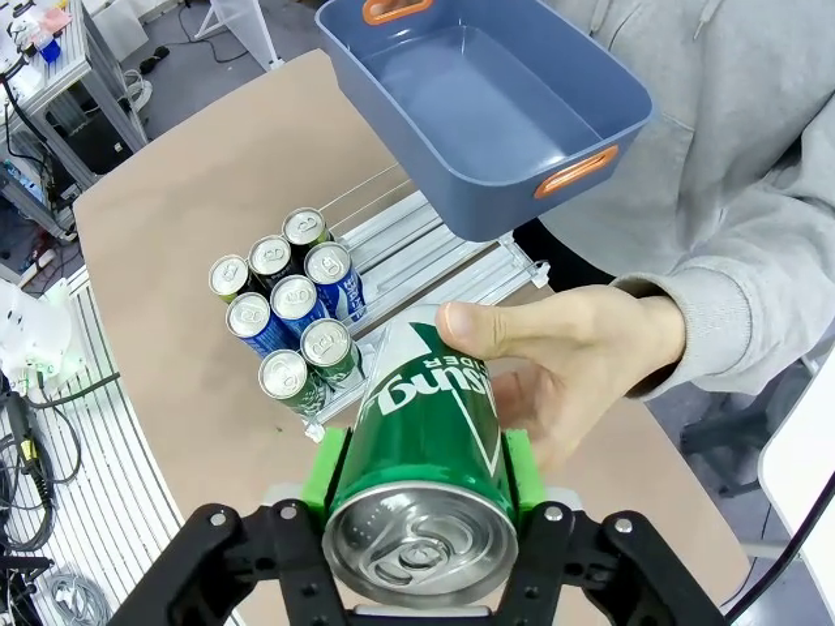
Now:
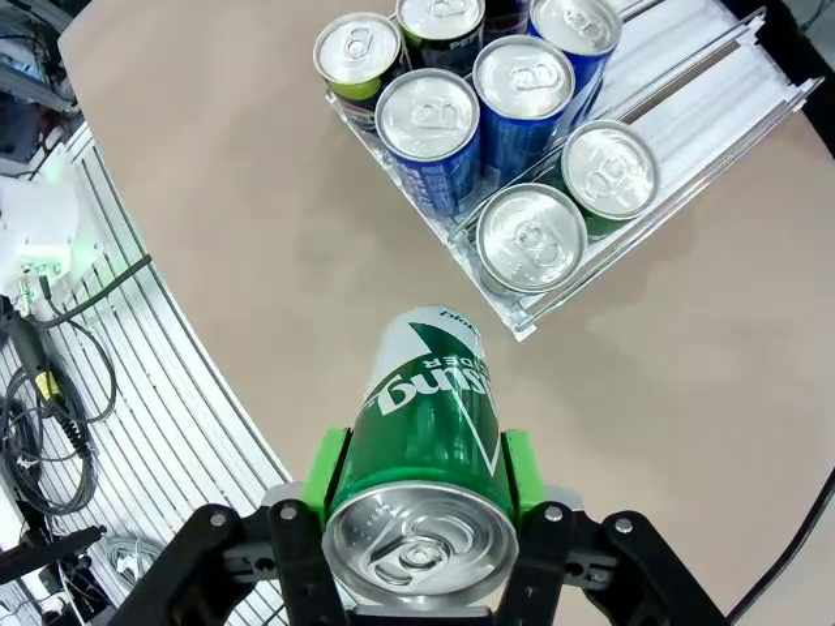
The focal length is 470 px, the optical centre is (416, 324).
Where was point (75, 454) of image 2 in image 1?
[40, 505]
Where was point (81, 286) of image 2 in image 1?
[65, 386]
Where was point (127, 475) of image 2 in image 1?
[77, 527]
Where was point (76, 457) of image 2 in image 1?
[40, 508]
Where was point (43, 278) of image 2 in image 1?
[40, 373]
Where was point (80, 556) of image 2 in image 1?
[27, 583]
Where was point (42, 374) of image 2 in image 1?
[27, 441]
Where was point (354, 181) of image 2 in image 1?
[238, 344]
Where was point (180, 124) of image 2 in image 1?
[147, 293]
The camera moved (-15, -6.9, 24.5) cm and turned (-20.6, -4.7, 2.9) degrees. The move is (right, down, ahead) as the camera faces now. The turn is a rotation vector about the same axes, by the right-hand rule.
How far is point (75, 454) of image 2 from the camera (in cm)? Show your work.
Same point in image 1: (40, 505)
Lens distortion: too large to triangulate
Depth by eye ≈ 55.7 cm
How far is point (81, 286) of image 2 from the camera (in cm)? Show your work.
Same point in image 1: (65, 386)
Lens distortion: too large to triangulate
Depth by eye ≈ 55.8 cm
